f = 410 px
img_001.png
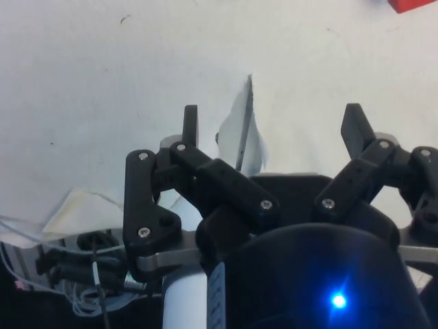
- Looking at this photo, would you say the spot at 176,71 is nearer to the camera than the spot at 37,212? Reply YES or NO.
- YES
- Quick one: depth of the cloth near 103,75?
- roughly 50.6 cm
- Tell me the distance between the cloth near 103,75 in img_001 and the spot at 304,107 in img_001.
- roughly 25.6 cm
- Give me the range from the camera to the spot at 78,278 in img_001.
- roughly 75.6 cm
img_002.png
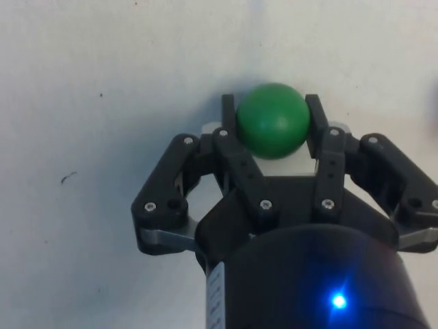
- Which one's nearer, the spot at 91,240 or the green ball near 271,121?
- the green ball near 271,121
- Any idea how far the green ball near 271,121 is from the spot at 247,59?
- roughly 6.4 cm
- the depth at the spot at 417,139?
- roughly 29.7 cm
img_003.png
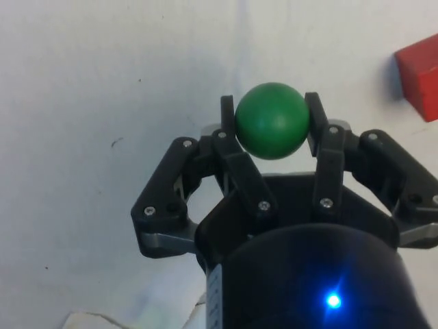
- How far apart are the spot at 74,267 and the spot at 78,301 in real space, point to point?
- roughly 6.7 cm
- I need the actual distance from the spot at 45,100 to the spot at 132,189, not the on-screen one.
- roughly 12.6 cm
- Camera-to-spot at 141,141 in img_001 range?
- roughly 57.7 cm
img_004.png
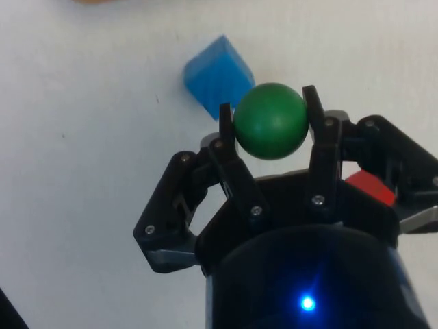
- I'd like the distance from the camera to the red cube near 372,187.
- roughly 47.1 cm
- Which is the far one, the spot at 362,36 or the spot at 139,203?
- the spot at 139,203
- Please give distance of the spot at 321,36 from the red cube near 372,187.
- roughly 17.9 cm
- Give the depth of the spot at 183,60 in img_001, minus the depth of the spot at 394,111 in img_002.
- 21.2 cm
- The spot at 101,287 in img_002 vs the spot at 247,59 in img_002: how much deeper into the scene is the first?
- roughly 12.1 cm
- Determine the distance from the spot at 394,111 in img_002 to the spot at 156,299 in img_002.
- roughly 26.0 cm
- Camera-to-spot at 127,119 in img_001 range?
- roughly 55.1 cm
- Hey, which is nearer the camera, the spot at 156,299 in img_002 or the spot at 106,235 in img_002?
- the spot at 106,235 in img_002
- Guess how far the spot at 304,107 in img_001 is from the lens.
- roughly 54.0 cm
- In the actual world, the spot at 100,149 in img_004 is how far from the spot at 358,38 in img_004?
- roughly 29.4 cm
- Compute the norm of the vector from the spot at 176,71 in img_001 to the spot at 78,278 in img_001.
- roughly 45.1 cm
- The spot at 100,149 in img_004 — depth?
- roughly 46.8 cm
